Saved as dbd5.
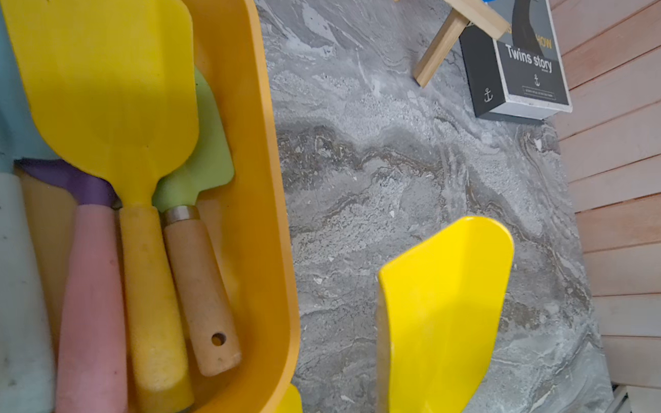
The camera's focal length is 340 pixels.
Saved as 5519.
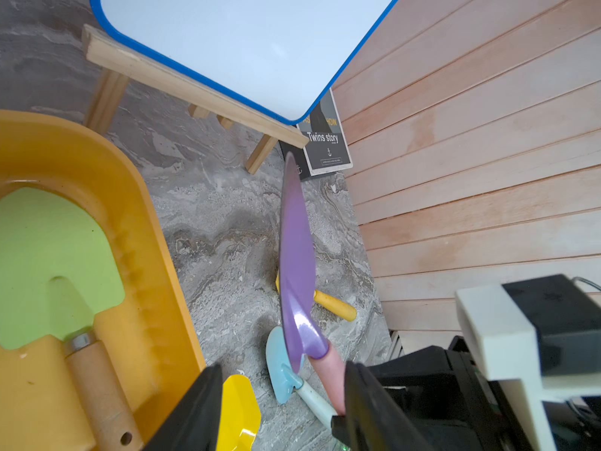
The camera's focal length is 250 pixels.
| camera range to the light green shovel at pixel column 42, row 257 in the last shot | 160 mm |
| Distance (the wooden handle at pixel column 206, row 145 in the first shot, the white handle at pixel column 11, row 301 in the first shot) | 111 mm |
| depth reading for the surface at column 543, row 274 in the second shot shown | 512 mm |
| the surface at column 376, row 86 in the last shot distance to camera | 573 mm |
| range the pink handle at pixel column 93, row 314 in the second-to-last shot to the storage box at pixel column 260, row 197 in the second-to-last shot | 89 mm |
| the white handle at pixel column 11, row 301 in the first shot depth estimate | 159 mm |
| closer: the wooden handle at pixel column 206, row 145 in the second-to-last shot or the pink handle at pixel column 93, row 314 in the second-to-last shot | the pink handle |
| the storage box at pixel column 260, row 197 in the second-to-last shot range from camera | 195 mm |
